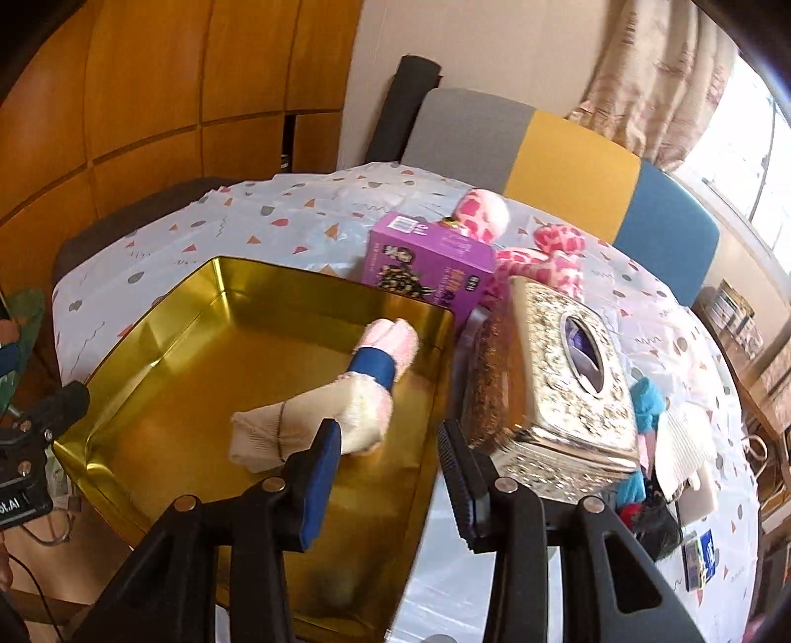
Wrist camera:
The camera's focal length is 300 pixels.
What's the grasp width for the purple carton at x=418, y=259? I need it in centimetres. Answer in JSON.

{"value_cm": 11.6}

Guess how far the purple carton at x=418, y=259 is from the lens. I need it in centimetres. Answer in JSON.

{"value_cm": 26.8}

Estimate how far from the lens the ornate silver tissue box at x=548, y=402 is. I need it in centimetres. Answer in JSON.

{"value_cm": 15.8}

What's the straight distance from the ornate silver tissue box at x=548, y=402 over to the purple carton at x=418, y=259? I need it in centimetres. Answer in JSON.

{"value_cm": 17.0}

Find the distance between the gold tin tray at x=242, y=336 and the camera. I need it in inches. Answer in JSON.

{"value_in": 11.4}

